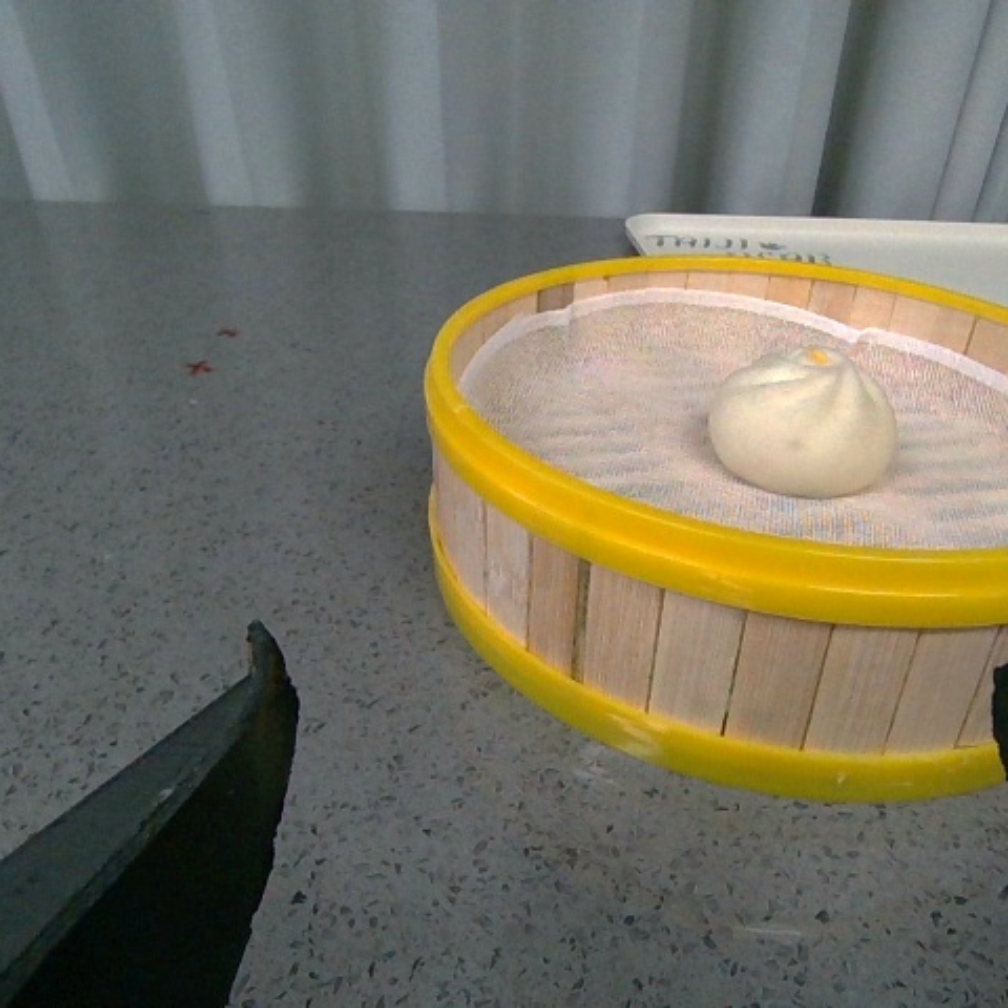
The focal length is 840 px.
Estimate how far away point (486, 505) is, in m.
0.203
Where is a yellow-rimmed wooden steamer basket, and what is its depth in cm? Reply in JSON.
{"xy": [731, 639], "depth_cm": 17.7}
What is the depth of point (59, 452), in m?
0.323
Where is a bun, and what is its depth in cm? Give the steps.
Pixel: (803, 421)
Opposite edges: (708, 423), (895, 423)
Size in pixels = 895 - 708 = 187 px
Physical size ≈ 5.7 cm
Distance = focal length × physical size / size in pixels = 840 × 5.7 / 187 = 25.6 cm
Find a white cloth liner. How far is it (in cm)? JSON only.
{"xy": [584, 400], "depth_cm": 30.9}
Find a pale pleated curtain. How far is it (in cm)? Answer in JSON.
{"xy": [521, 103], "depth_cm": 68.5}
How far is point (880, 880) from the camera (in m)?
0.179
